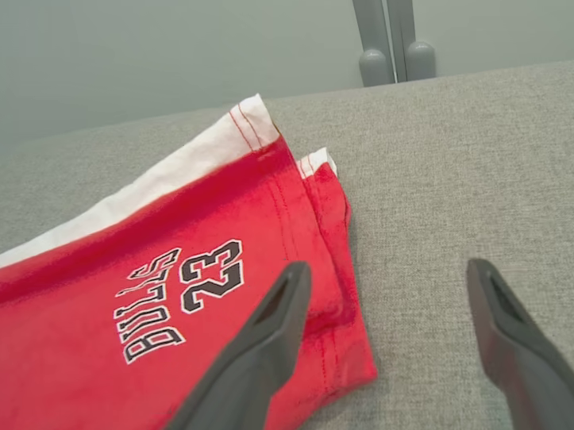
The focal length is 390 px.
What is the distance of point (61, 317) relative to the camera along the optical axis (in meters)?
0.209

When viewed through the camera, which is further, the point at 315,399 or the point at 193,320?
the point at 193,320

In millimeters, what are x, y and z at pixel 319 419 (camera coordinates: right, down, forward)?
(12, 80, 148)

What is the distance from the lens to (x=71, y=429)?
0.166 meters

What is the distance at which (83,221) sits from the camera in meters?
0.225

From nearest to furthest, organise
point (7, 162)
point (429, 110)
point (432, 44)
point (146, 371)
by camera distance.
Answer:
point (146, 371), point (429, 110), point (7, 162), point (432, 44)

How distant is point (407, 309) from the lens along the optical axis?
0.162 meters

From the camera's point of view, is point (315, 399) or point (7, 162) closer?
point (315, 399)

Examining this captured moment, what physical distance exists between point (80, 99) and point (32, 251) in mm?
568

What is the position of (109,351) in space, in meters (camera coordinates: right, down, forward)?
(-0.076, 0.060, 0.186)

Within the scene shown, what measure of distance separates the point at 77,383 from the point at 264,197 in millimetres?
119

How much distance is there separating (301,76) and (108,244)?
0.459 m

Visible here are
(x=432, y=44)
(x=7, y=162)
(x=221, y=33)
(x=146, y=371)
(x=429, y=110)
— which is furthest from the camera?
(x=221, y=33)

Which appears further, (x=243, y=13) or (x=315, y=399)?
(x=243, y=13)

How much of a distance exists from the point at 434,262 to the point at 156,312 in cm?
12.9

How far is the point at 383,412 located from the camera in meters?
0.141

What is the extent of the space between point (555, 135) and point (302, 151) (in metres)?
0.152

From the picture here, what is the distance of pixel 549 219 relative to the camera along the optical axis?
0.539ft

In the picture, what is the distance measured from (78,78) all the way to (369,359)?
0.697m

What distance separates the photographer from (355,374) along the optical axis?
0.473 ft

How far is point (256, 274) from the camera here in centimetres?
18.2

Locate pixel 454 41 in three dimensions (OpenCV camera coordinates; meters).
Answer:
(0.228, -0.241, 0.515)

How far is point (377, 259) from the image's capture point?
0.602ft
